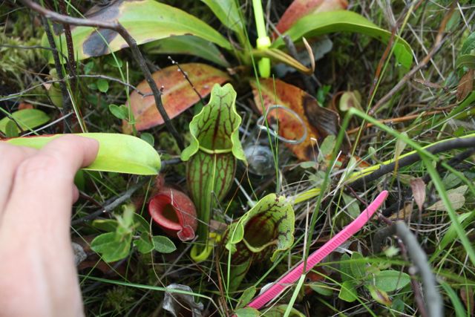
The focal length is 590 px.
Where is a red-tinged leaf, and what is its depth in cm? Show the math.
Location: (173, 93)
Opposite edges: (122, 125), (218, 69)
Size in pixels = √((218 - 122)² + (125 - 69)²) = 111 px
Physical size ≈ 9.8 cm
Distance = focal length · physical size / size in pixels = 590 · 9.8 / 111 = 52.1 cm
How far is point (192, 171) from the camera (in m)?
0.47
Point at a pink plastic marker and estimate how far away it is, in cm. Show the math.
Location: (318, 253)
Opposite edges: (249, 306), (387, 195)
Size in pixels = √((387 - 249)² + (306 - 195)²) = 177 px
Physical size ≈ 12.9 cm
Distance = focal length · physical size / size in pixels = 590 · 12.9 / 177 = 43.0 cm
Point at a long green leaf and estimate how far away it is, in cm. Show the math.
Location: (110, 152)
Opposite edges: (8, 140), (159, 161)
Size in pixels = √((159 - 8)² + (161 - 140)²) = 152 px
Physical size ≈ 10.7 cm
Distance = focal length · physical size / size in pixels = 590 · 10.7 / 152 = 41.5 cm
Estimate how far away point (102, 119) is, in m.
0.53
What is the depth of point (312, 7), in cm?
55.4
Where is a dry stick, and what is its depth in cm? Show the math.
Location: (59, 74)
Opposite edges: (44, 18), (70, 131)
Size in pixels = √((70 - 44)² + (131 - 18)²) = 116 px
Physical size ≈ 9.4 cm
Distance = focal length · physical size / size in pixels = 590 · 9.4 / 116 = 47.8 cm
